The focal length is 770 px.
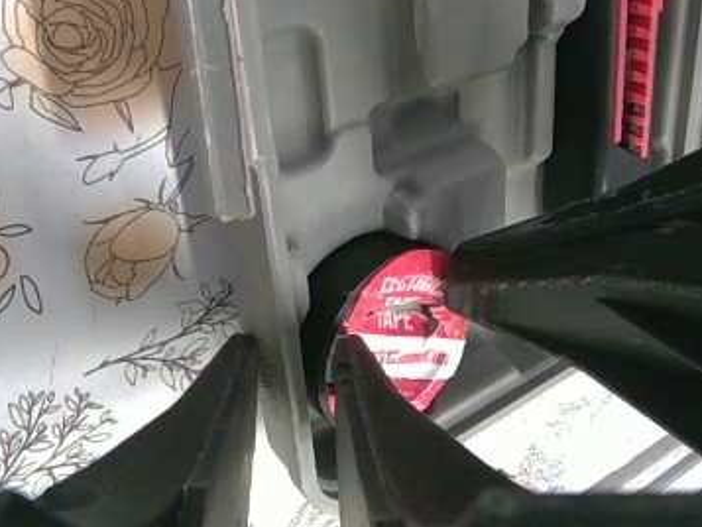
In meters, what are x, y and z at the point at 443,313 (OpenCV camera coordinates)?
(0.019, 0.010, 0.162)

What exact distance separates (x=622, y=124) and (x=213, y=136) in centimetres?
10.7

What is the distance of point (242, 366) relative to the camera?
0.399ft

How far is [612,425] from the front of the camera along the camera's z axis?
0.270 meters

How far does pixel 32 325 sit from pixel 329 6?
0.075 meters

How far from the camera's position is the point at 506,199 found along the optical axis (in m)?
0.186

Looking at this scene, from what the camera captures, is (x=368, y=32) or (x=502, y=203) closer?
(x=368, y=32)

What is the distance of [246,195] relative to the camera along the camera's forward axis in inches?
4.84

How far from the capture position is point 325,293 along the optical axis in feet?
0.471

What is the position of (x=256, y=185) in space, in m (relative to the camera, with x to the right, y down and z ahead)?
(-0.015, -0.012, 0.121)

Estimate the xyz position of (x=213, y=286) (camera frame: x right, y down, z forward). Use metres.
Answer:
(-0.027, 0.004, 0.148)

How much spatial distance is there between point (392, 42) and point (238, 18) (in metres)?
0.043

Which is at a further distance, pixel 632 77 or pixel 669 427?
pixel 632 77

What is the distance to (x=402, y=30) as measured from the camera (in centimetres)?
14.0

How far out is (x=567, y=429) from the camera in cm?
25.1

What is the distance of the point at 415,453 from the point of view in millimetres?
89

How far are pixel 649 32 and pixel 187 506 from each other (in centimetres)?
15.0

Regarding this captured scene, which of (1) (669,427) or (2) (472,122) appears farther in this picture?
(2) (472,122)

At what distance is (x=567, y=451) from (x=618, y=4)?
0.151 m

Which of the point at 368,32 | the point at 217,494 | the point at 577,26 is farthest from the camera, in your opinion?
the point at 577,26

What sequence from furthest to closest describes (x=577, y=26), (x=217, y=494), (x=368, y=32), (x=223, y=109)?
(x=577, y=26)
(x=368, y=32)
(x=223, y=109)
(x=217, y=494)

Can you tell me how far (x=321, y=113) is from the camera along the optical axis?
139 millimetres

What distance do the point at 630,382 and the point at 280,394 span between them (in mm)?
65
